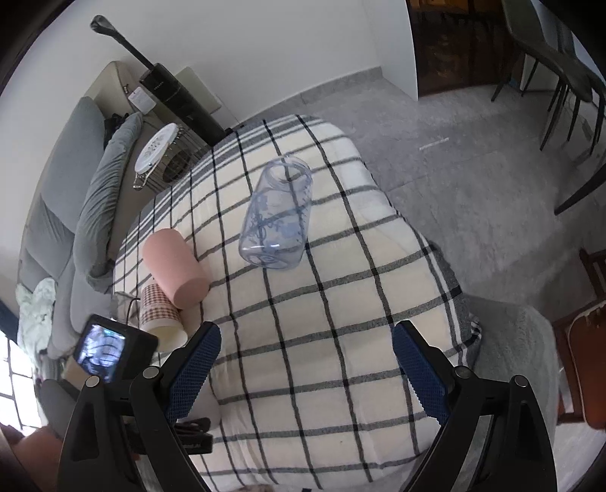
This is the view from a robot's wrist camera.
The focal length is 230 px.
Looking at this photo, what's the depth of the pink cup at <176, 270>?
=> 26 centimetres from the camera.
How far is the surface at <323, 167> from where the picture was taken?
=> About 30 centimetres.
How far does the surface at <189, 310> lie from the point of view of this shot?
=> The surface at <189, 310> sits about 30 centimetres away.
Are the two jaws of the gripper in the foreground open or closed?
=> The jaws of the gripper are open.
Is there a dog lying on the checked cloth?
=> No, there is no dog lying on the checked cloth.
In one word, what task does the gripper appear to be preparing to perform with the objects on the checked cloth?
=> Grasping
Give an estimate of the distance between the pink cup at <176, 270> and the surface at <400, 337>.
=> Around 26 centimetres, point to point.
